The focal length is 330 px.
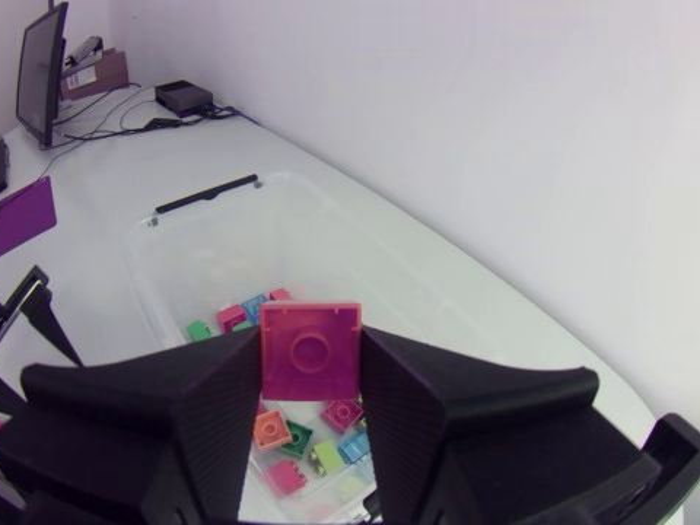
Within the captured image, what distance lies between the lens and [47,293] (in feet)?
0.629

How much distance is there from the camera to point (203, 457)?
4.8cm

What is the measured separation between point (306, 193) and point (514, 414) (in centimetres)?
29.8

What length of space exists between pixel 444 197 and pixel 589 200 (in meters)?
0.259

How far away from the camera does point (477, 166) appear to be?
493mm

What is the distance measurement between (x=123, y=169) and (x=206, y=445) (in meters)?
0.761

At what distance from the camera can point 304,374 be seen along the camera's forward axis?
98 mm

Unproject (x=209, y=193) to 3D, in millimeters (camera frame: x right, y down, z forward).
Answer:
(-128, -63, 280)

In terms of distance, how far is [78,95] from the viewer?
52.09 inches

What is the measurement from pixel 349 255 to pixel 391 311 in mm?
63

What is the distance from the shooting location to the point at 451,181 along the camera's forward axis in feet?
1.771

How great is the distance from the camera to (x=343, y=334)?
9.9cm

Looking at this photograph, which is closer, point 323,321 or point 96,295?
point 323,321

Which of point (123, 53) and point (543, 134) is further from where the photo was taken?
point (123, 53)

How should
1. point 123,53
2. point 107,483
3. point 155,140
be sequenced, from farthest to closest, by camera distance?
point 123,53
point 155,140
point 107,483

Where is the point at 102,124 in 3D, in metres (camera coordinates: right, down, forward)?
(-0.758, -0.426, 0.753)

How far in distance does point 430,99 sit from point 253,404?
53.2 centimetres

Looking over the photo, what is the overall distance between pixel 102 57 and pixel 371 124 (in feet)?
3.895

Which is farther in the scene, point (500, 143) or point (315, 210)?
point (500, 143)

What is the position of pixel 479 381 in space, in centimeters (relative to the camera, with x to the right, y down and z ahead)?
(2.3, 2.1, 5.2)

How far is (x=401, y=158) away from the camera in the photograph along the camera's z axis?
58.6 centimetres

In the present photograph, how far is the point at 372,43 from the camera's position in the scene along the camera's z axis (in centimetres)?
49.6

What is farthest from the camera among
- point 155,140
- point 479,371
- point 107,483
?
point 155,140
